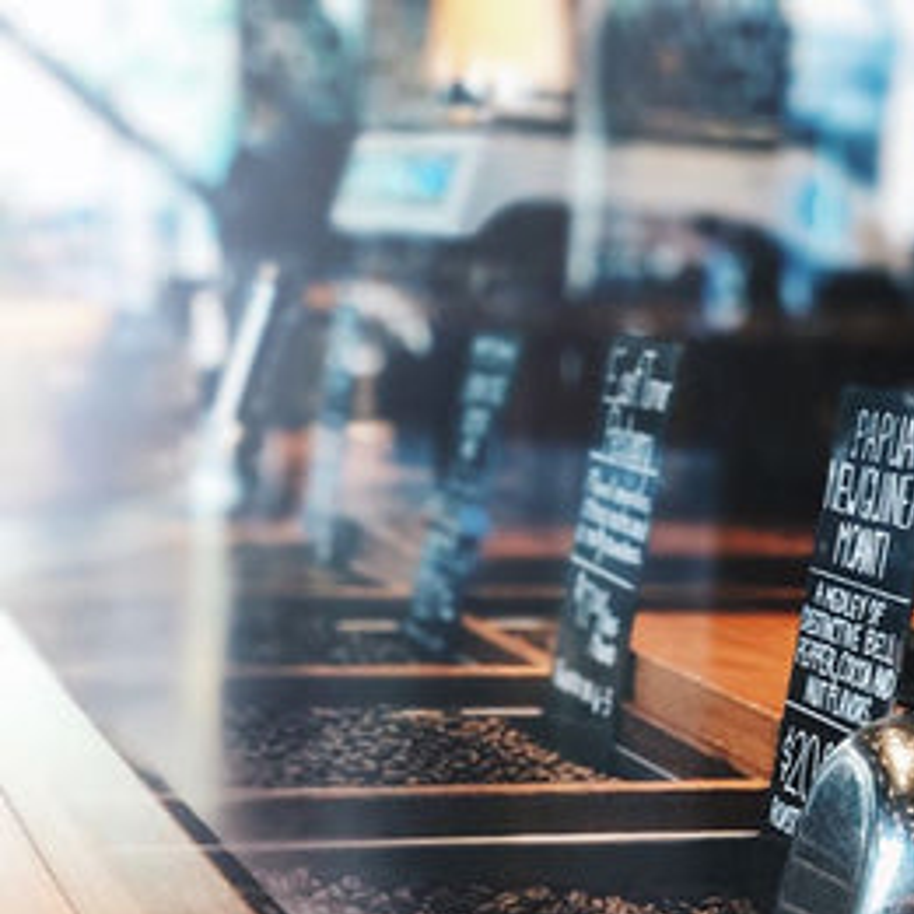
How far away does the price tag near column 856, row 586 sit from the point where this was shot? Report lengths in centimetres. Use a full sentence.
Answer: The price tag near column 856, row 586 sits 137.2 centimetres from the camera.
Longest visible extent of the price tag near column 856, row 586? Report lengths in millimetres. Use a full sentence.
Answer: In real life, the price tag near column 856, row 586 is about 169 millimetres long.
